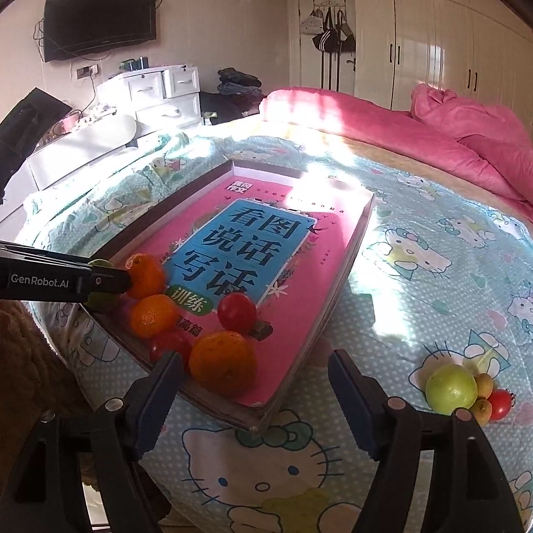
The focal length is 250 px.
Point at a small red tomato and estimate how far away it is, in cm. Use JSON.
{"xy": [235, 310], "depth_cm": 17.5}
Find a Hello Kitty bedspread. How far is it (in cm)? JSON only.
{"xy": [449, 278], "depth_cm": 22.9}
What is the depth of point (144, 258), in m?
0.196
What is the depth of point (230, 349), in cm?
14.2
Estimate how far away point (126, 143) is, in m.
1.004
